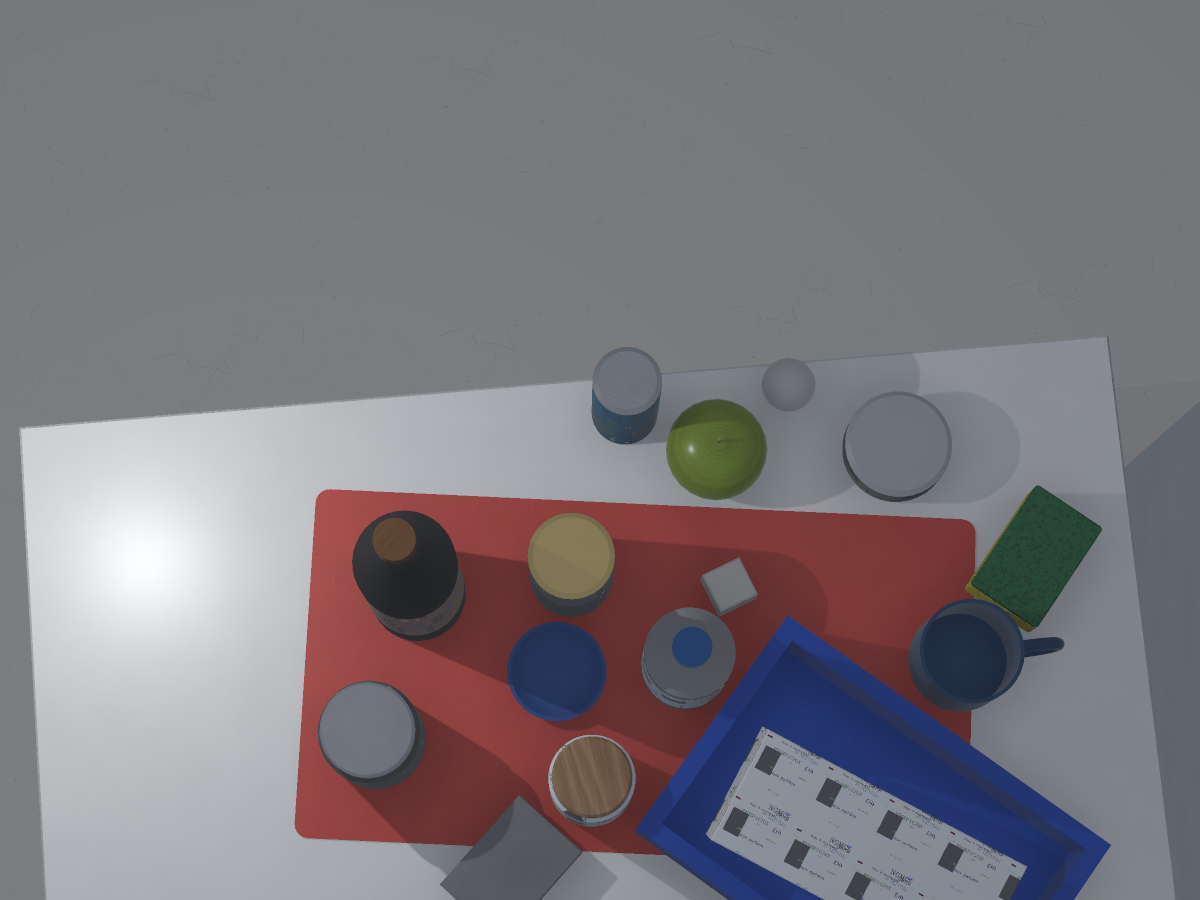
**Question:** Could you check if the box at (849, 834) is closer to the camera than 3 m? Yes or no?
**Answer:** Yes.

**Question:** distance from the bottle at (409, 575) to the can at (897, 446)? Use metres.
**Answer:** ~0.44 m.

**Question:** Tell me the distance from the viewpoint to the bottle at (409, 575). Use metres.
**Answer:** ~2.01 m.

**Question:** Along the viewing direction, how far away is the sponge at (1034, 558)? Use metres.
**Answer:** ~2.21 m.

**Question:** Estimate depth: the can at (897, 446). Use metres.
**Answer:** ~2.23 m.

